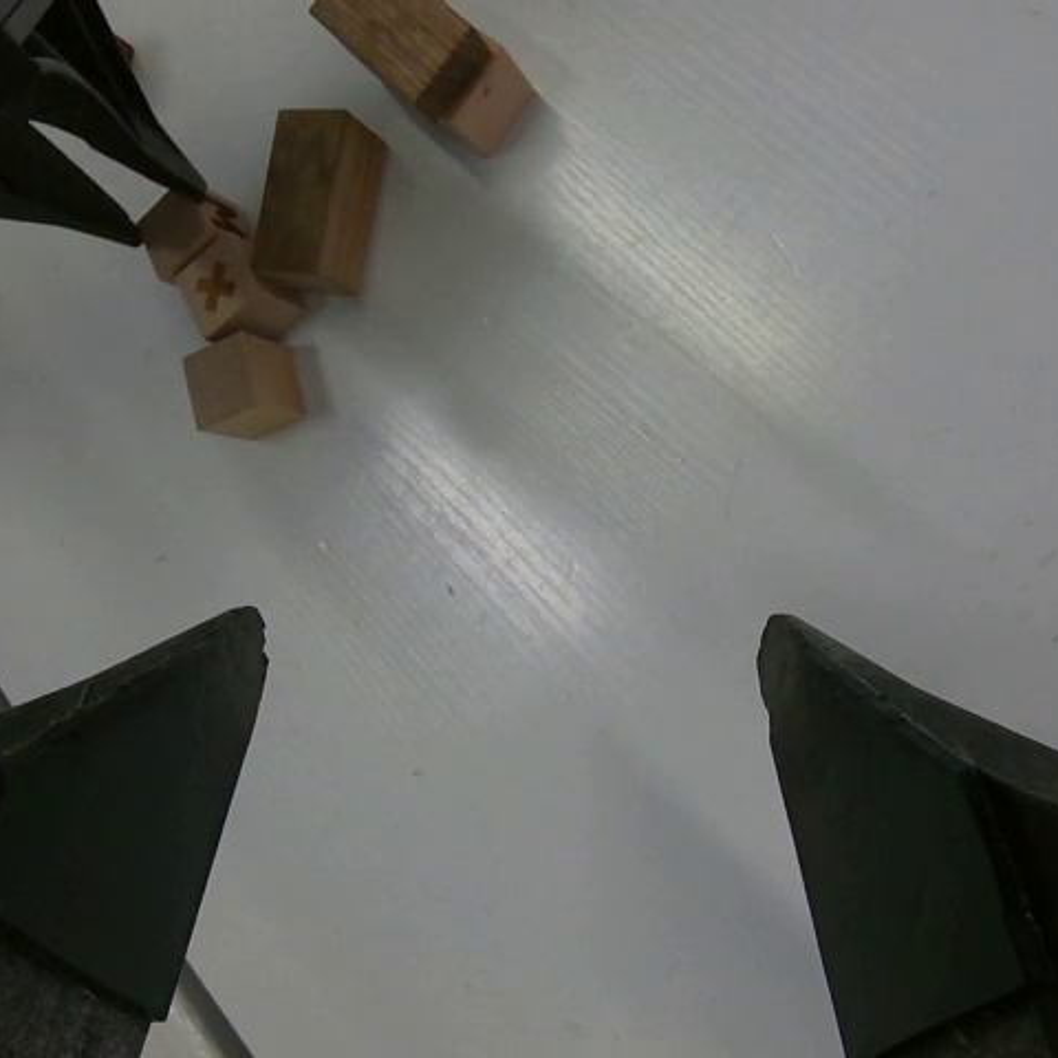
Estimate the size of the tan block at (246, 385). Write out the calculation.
Physical span ≈ 3.9 cm
Edges: (192, 399), (295, 374)
Span in pixels = √((295 − 192)² + (399 − 374)²) = 106 px
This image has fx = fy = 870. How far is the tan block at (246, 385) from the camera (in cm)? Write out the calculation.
Distance from the camera = focal length × physical span ÷ span in pixels = 870 × 3.9 ÷ 106 = 32.0 cm
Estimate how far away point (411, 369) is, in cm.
32.3
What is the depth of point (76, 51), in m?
0.272
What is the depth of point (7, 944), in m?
0.080
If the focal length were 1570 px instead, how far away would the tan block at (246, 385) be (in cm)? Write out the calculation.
Distance from the camera = focal length × physical span ÷ span in pixels = 1570 × 3.9 ÷ 106 = 57.8 cm
